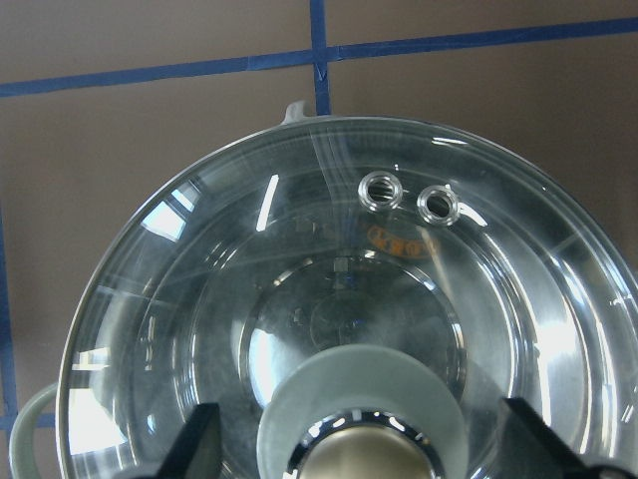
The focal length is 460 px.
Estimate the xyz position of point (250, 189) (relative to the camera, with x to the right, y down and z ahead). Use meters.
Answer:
(-0.032, -0.020, 0.197)

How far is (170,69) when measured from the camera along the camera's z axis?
318mm

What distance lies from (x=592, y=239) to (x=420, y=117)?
0.544 feet

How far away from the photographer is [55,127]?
323 millimetres

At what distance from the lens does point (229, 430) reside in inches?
9.20

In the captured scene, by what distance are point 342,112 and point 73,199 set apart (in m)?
0.198

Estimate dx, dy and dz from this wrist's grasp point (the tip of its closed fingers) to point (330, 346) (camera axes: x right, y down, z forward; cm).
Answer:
(-0.8, -0.5, 6.9)

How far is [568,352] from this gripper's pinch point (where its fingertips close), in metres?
0.094

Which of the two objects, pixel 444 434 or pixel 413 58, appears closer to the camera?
pixel 444 434

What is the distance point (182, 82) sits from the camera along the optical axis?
1.045ft

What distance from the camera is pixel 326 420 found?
0.130 meters

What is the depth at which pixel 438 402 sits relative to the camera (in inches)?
5.63

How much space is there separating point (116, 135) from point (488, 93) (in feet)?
0.843

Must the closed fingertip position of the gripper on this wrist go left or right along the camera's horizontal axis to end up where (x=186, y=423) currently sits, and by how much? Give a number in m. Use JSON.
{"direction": "left", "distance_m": 0.050}

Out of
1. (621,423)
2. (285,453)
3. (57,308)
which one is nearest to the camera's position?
(285,453)

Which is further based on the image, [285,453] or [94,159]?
[94,159]

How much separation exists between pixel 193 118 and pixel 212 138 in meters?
0.019

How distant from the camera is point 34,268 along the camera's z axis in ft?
1.065

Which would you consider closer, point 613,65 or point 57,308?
point 613,65

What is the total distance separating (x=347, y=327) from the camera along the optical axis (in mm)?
229

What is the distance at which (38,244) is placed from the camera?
32.4 cm

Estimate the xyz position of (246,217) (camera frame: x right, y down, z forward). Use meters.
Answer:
(-0.035, -0.009, 0.206)

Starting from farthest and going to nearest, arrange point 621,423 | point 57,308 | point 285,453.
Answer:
point 57,308
point 621,423
point 285,453

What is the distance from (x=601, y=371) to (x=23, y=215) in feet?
1.180

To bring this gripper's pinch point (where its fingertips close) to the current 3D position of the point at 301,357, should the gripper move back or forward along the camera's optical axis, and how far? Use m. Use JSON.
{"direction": "forward", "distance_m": 0.072}

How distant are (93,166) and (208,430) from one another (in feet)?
0.834

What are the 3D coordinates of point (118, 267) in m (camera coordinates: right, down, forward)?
(-0.083, 0.013, 0.185)
